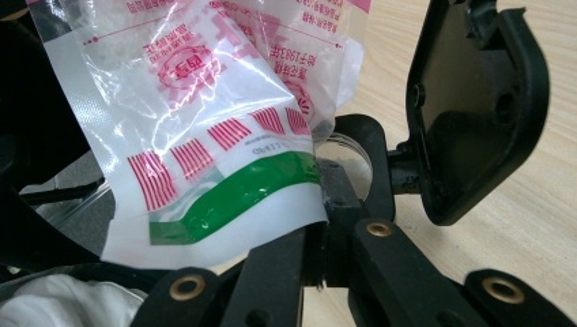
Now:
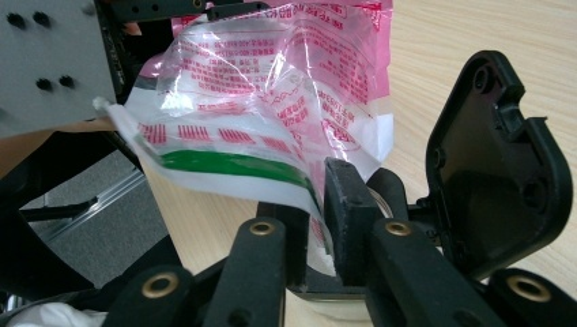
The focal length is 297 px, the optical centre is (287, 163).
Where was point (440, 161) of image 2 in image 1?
[419, 98]
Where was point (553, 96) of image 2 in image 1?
[562, 32]
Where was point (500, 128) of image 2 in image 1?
[472, 36]
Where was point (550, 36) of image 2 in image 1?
out of view
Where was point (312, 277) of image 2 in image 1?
hidden
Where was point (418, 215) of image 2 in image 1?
[399, 162]
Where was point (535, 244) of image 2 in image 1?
[506, 165]
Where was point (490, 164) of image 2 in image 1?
[465, 85]
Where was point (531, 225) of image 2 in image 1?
[502, 144]
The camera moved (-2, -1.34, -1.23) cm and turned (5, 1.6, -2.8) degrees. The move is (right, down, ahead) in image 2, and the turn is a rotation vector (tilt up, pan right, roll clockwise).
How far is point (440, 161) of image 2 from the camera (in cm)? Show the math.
In image 1: (419, 98)
Lens distortion: small
Without the rotation = (419, 98) rotated by (-5, -1.6, 2.8) degrees = (410, 131)
Shift in x = 410 − 440 = -30 px
Pixels from centre = 410 − 287 = 123 px
Depth = (focal length × move right − pixels from centre × move ahead) / shift = (297 × (-2) − 123 × (-1.23)) / (-30) = (-594 − (-151.29)) / (-30) = -442.71 / (-30) = 14.8 cm
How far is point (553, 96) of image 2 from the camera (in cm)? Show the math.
In image 1: (562, 32)
Lens distortion: small
Without the rotation = (562, 32) rotated by (-5, -1.6, 2.8) degrees = (544, 77)
Shift in y = 77 − 96 = -19 px
Pixels from centre = 77 − 163 = -86 px
Depth = (focal length × move down − pixels from centre × move ahead) / shift = (297 × (-1.34) − (-86) × (-1.23)) / (-19) = (-397.98 − 105.78) / (-19) = -503.76 / (-19) = 26.5 cm
